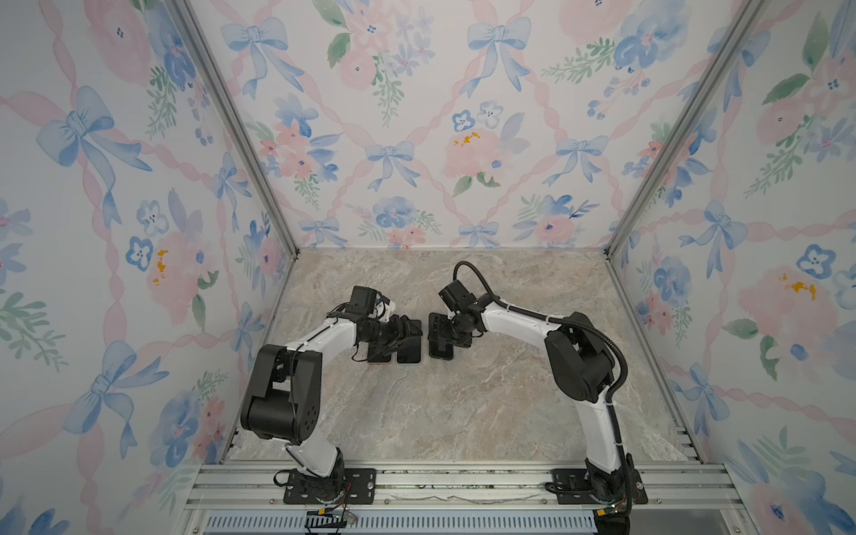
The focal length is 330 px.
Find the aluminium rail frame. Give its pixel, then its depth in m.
(362, 498), 0.747 m
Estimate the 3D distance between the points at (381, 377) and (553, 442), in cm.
47.3
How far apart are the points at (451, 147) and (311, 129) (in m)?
0.396
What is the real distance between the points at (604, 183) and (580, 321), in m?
0.673
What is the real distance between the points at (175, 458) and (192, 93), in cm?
80.8
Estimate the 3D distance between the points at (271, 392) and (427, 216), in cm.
80.8
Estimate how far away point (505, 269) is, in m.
1.180
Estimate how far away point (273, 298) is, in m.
1.152
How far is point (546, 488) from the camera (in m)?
0.744
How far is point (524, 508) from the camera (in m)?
0.739
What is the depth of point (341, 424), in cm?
84.6
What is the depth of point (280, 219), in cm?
113.3
